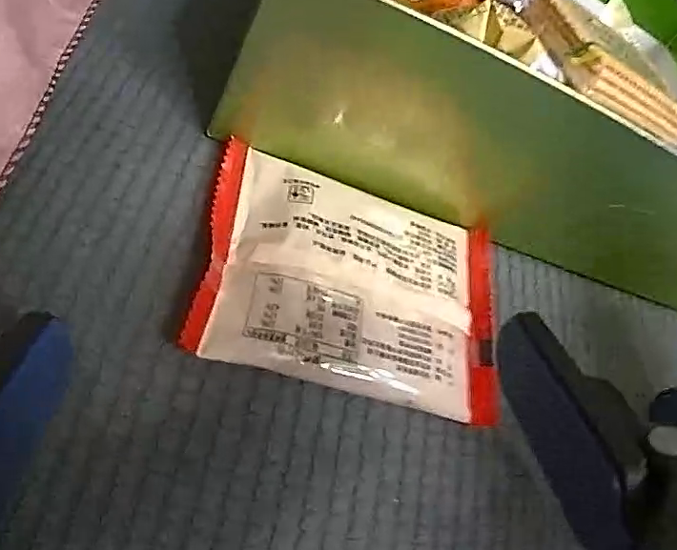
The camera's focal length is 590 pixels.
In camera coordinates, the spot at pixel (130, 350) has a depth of 139 millimeters.
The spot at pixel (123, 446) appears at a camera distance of 128 millimeters.
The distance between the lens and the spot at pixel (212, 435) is 139 millimeters.
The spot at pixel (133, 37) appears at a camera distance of 189 millimeters.
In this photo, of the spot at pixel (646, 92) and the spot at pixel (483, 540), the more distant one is the spot at pixel (646, 92).
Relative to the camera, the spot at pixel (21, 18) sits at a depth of 160 millimeters.
